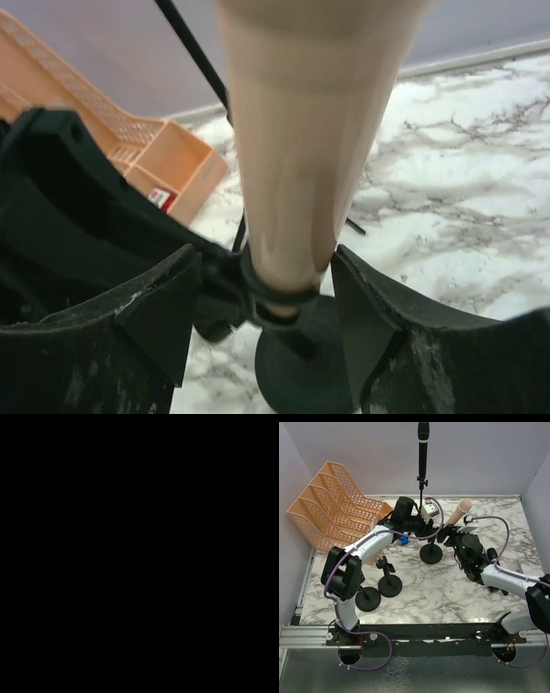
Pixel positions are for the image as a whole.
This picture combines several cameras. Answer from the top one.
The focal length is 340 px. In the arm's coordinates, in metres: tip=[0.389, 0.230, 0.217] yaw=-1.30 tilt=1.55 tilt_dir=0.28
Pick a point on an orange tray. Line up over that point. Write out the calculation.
Orange tray: at (185, 165)
Where the gripper would land: (361, 365)
Gap right in the picture ~ -0.215 m
Gap up in the picture ~ 0.303 m
Picture right, in the arm's axes = (cos(yaw), sin(yaw)) = (cos(-1.30), sin(-1.30)) = (0.267, -0.964)
Picture up, in the arm's axes = (-sin(yaw), cos(yaw)) = (0.964, 0.267)
Move = gap right * picture right + gap up * picture up = -0.215 * (0.267, -0.964) + 0.303 * (0.964, 0.267) = (0.235, 0.288) m
Target = tip + move = (0.389, 0.230) + (0.235, 0.288) = (0.624, 0.518) m
Length of the move = sqrt(0.235**2 + 0.288**2) = 0.372 m
Already lined up (within 0.02 m)? 0.372 >= 0.02, so no
